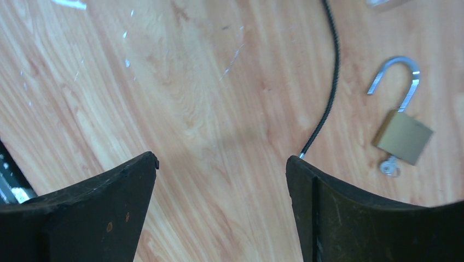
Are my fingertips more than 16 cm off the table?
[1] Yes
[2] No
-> [2]
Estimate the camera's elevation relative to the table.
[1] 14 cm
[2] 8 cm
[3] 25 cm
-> [3]
